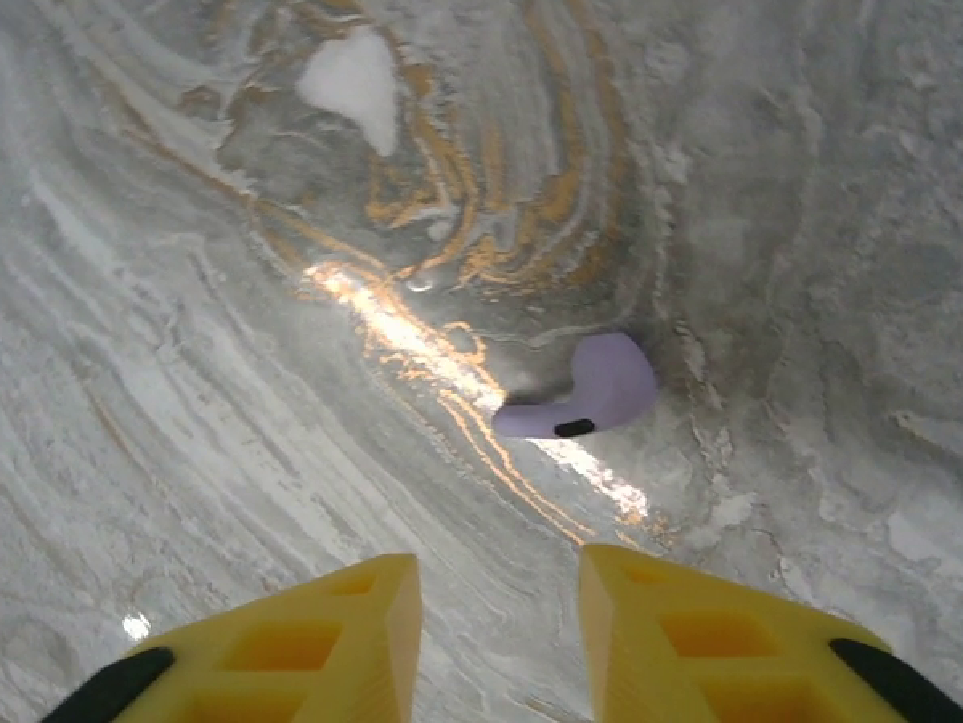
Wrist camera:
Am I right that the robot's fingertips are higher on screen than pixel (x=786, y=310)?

No.

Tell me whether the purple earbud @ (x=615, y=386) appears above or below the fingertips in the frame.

In the frame, the purple earbud @ (x=615, y=386) is above the fingertips.

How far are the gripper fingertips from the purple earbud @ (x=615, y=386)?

The gap is 0.040m.

